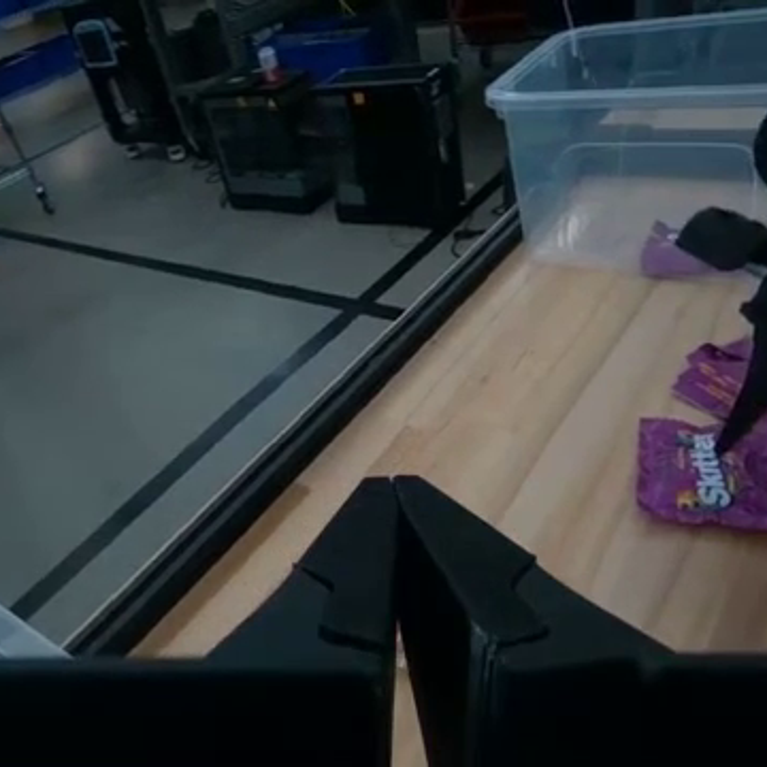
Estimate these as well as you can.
> On the screen, to get to the purple packet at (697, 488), which vertical direction does the bin at (638, 99) need to take?
1: up
2: down
2
> Which way do you shift the gripper sideways to narrow the gap between it and the purple packet?
1: left
2: right
2
> Quick one: left or right to line the gripper up with the bin at (638, 99)?
1: right
2: left
1
